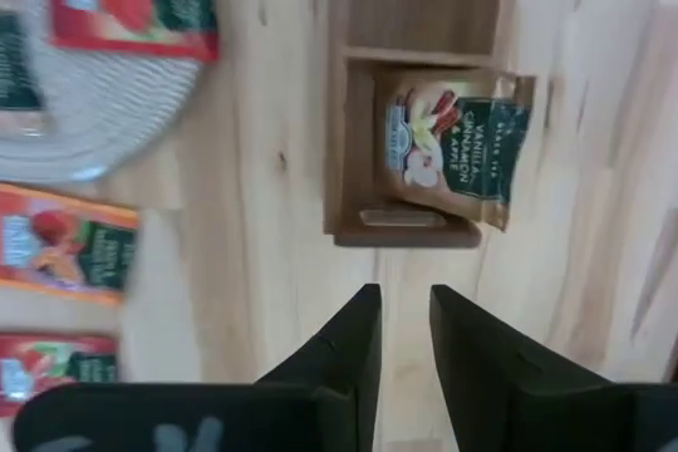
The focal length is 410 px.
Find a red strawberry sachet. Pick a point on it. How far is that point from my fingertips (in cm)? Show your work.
Where the fingertips would meet: at (406, 297), depth ≈ 10.9 cm
Red strawberry sachet: at (160, 26), depth ≈ 18.9 cm
Ahead = object depth − fingertip depth = 18.9 − 10.9 = 8.0 cm
Right of the fingertips ≈ -10.7 cm
Down from the fingertips ≈ -11.2 cm
Total distance = √(ahead² + right² + down²) = √(8.0² + (-10.7)² + (-11.2)²) = 17.4 cm
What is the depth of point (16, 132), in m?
0.202
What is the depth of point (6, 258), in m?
0.229
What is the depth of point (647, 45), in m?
0.231
